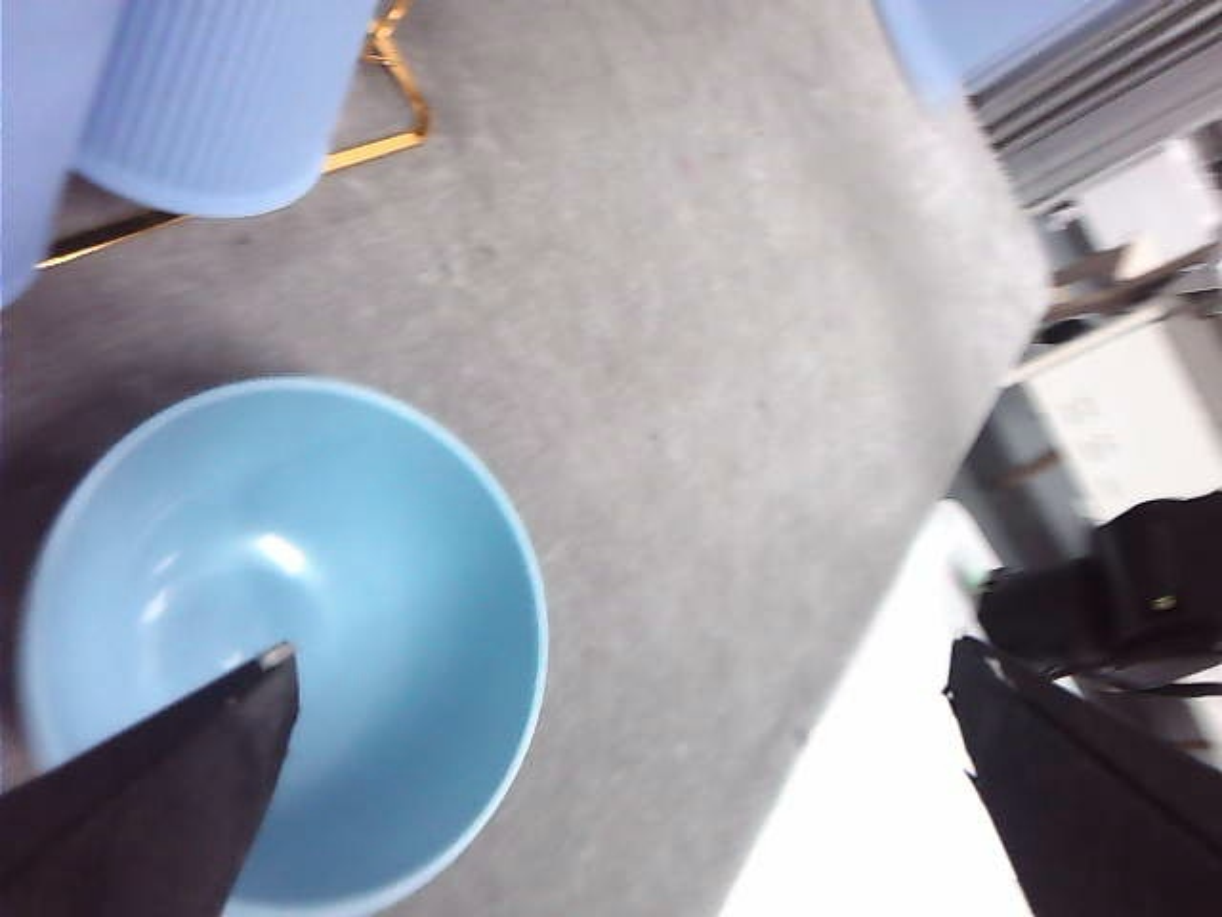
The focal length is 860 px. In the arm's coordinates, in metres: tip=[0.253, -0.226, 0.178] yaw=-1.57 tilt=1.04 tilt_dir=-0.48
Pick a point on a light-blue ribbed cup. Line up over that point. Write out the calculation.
Light-blue ribbed cup: pixel (218, 104)
Going straight down, the gripper lands at: (287, 791)
Offset right in the image: about -0.066 m
Offset up in the image: about 0.135 m
Image right, in the arm's axes = (cos(yaw), sin(yaw)) = (cos(-1.57), sin(-1.57)) = (0.001, -1.000)
Image up, in the arm's axes = (-sin(yaw), cos(yaw)) = (1.000, 0.001)
Move = offset right * image right + offset up * image up = -0.066 * (0.001, -1.000) + 0.135 * (1.000, 0.001) = (0.135, 0.066) m
Target = tip + move = (0.253, -0.226) + (0.135, 0.066) = (0.388, -0.160) m
Distance to move = sqrt(0.135^2 + 0.066^2) = 0.150 m
Lined up already (within 0.02 m)? 0.150 >= 0.02, so no
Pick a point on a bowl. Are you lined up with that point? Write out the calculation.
Bowl: pixel (302, 511)
Going straight down, the gripper lands at: (287, 791)
Offset right in the image: about -0.011 m
Offset up in the image: about 0.073 m
Image right, in the arm's axes = (cos(yaw), sin(yaw)) = (cos(-1.57), sin(-1.57)) = (0.001, -1.000)
Image up, in the arm's axes = (-sin(yaw), cos(yaw)) = (1.000, 0.001)
Move = offset right * image right + offset up * image up = -0.011 * (0.001, -1.000) + 0.073 * (1.000, 0.001) = (0.073, 0.011) m
Target = tip + move = (0.253, -0.226) + (0.073, 0.011) = (0.326, -0.215) m
Distance to move = sqrt(0.073^2 + 0.011^2) = 0.074 m
Lined up (within 0.02 m)? 0.074 >= 0.02, so no
